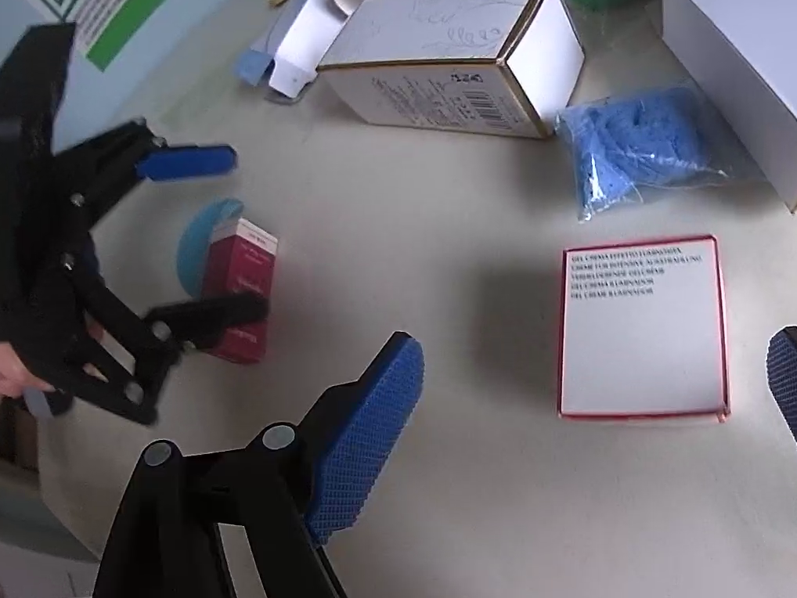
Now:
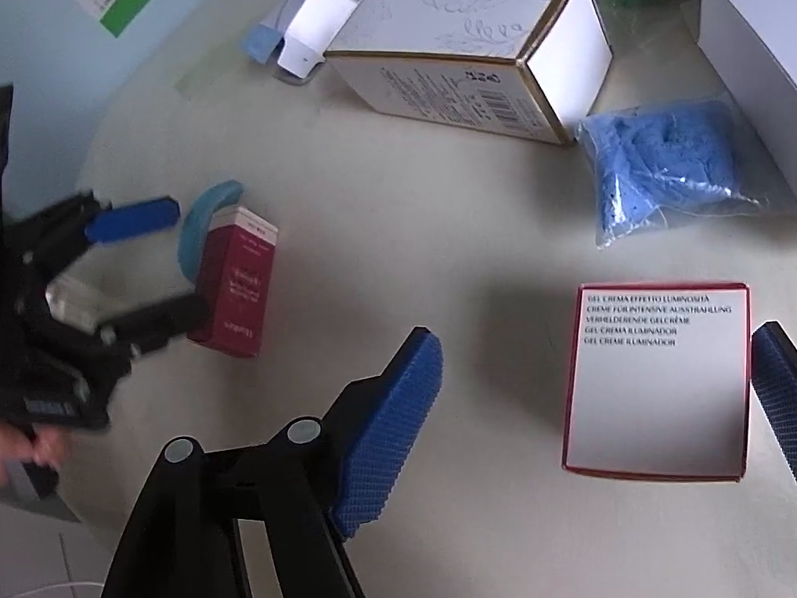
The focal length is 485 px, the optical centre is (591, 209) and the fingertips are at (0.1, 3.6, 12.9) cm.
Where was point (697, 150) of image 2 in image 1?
[664, 130]
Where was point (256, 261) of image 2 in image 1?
[258, 269]
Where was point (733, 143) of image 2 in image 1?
[699, 123]
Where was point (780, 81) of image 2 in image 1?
[735, 62]
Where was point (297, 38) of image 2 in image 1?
[286, 59]
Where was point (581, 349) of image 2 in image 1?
[569, 304]
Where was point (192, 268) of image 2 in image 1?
[194, 282]
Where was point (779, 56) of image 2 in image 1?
[733, 40]
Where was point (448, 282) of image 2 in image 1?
[442, 272]
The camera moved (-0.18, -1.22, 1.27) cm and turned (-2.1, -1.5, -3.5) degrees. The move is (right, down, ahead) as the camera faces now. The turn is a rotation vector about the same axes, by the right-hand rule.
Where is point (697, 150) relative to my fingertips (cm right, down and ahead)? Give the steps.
In image 1: (664, 130)
Lens distortion: small
Corrected for the turn = (664, 130) rotated by (2.1, 1.5, 3.5) degrees = (683, 116)
Parallax in y = 116 - 150 = -34 px
Pixels from centre = 116 - 209 = -93 px
Depth = (focal length * move down - pixels from centre * move ahead) / parallax = (485 * (-1.22) - (-93) * 1.27) / (-34) = (-591.7 - (-118.11)) / (-34) = -473.59 / (-34) = 13.9 cm
Right of the camera = (x - centre x) * depth / focal length = (697 - 591) * 13.9 / 485 = 3.0 cm
Down from the camera = (y - centre y) * depth / focal length = (150 - 209) * 13.9 / 485 = -1.7 cm
Offset = (right, down, depth) - fingertips = (3.0, -1.7, 13.9) - (0.1, 3.6, 12.9) = (2.9, -5.3, 1.0) cm
Would closing now pinch that exact spot? no
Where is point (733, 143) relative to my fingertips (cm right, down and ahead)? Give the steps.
In image 1: (699, 123)
Lens distortion: small
Corrected for the turn = (699, 123) rotated by (2.1, 1.5, 3.5) degrees = (719, 111)
Parallax in y = 111 - 143 = -32 px
Pixels from centre = 111 - 209 = -98 px
Depth = (focal length * move down - pixels from centre * move ahead) / parallax = (485 * (-1.22) - (-98) * 1.27) / (-32) = (-591.7 - (-124.46)) / (-32) = -467.24 / (-32) = 14.6 cm
Right of the camera ≈ 4.4 cm
Down from the camera ≈ -2.1 cm
Offset = (right, down, depth) - fingertips = (4.4, -2.1, 14.6) - (0.1, 3.6, 12.9) = (4.3, -5.7, 1.7) cm
Would closing now pinch that exact spot? no
